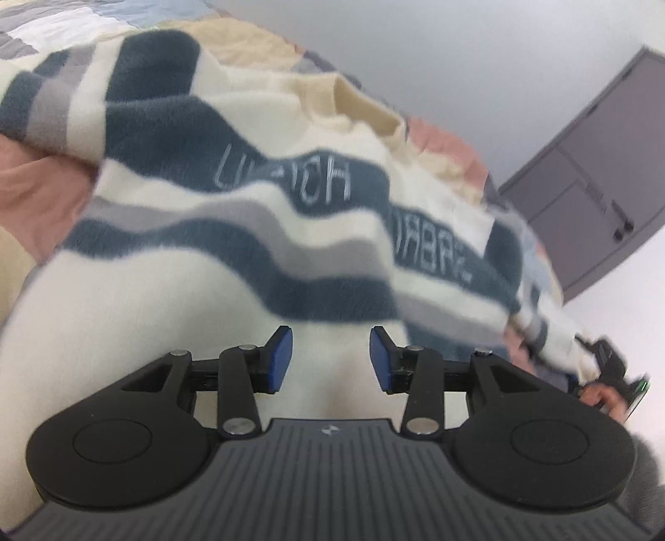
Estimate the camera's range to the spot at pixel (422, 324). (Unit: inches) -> 10.6 inches.
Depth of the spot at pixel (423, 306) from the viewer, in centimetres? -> 28.3 centimetres.
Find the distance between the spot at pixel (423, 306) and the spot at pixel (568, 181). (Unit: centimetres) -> 153.6 centimetres.
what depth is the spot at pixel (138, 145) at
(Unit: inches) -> 7.1 inches.
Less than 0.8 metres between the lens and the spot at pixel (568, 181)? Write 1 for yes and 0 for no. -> 0
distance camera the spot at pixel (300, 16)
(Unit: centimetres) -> 117.6 centimetres.
